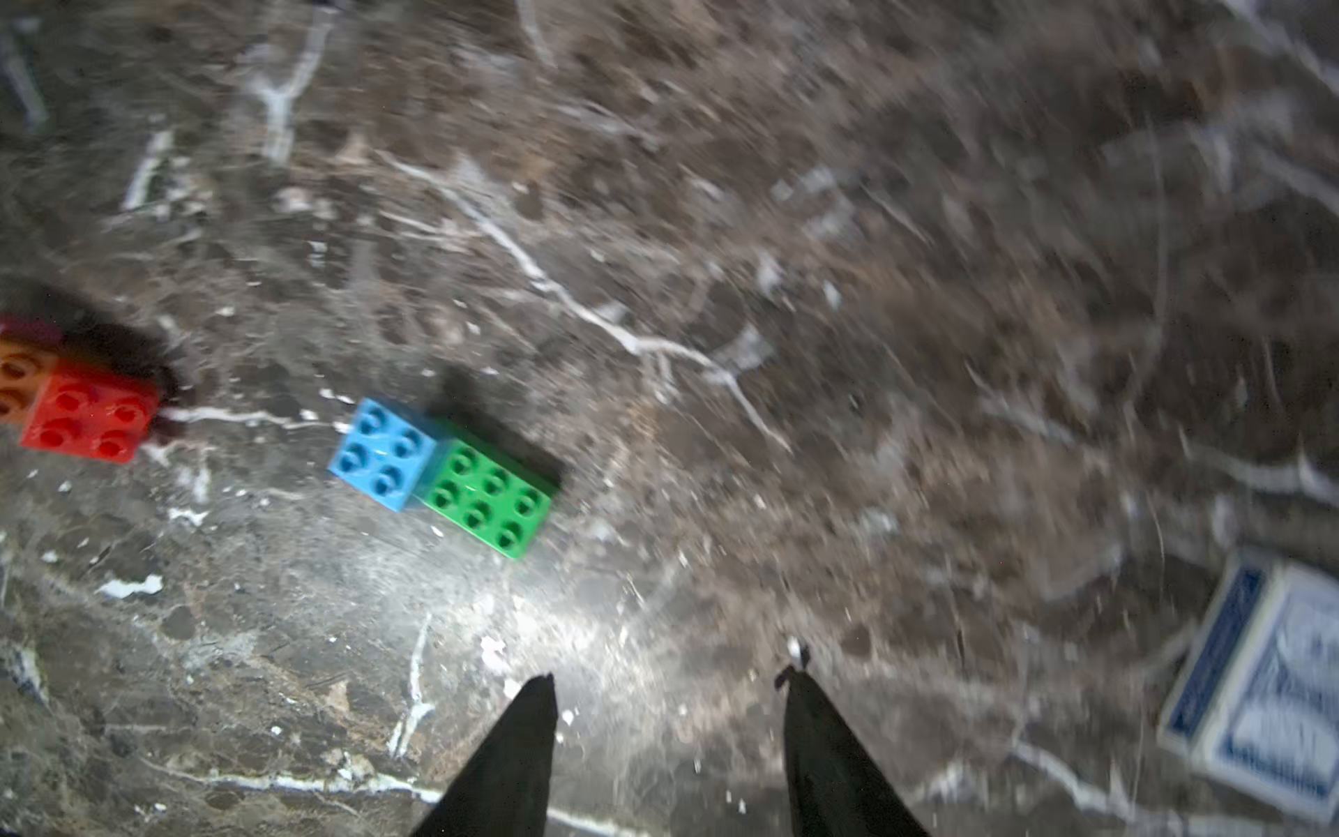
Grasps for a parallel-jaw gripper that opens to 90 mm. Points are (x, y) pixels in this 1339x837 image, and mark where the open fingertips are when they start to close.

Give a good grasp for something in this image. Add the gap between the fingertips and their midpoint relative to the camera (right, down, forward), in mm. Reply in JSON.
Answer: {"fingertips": [[436, 531], [494, 421]], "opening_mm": 55, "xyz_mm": [-91, 20, 216]}

